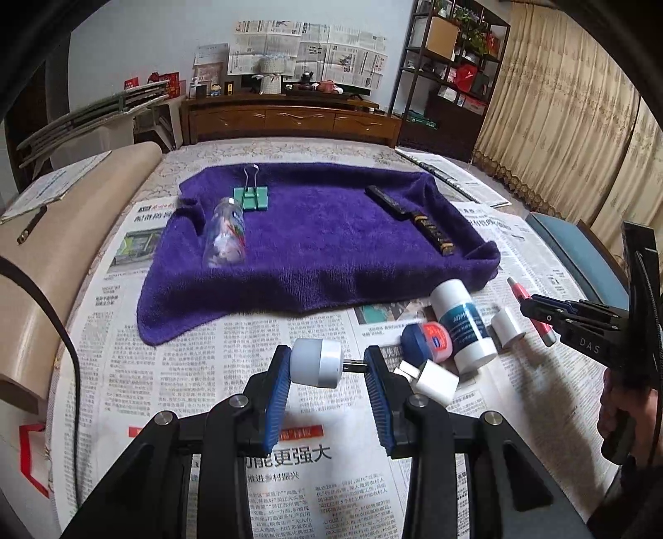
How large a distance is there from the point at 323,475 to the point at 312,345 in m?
0.09

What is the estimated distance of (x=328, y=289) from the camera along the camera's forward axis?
0.19 m

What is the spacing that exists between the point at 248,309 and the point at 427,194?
0.31 meters

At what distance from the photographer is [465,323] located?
177mm

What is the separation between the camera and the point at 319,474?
12.4 cm

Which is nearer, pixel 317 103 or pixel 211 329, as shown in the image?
pixel 211 329

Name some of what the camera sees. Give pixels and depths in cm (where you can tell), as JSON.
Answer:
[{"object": "green binder clip", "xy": [251, 197], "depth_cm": 27.7}, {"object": "clear small bottle", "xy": [226, 240]}, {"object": "purple towel", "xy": [315, 257]}, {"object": "small white round plug", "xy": [317, 362], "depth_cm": 10.5}]

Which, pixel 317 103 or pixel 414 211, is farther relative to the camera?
pixel 317 103

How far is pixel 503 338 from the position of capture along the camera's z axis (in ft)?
0.65

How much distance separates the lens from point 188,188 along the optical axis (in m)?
0.25

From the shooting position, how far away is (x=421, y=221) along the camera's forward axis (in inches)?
11.92

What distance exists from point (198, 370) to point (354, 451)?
4.64 inches

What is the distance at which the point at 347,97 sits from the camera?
5.369 feet

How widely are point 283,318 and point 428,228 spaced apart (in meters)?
0.21

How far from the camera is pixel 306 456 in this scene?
5.14 inches

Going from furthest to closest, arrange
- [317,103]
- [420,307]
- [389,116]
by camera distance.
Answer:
1. [389,116]
2. [317,103]
3. [420,307]

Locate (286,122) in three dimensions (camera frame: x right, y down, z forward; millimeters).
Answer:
(-328, -1314, 1689)

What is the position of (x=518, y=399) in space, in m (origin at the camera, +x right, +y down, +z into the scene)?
(0.174, 0.101, 0.168)
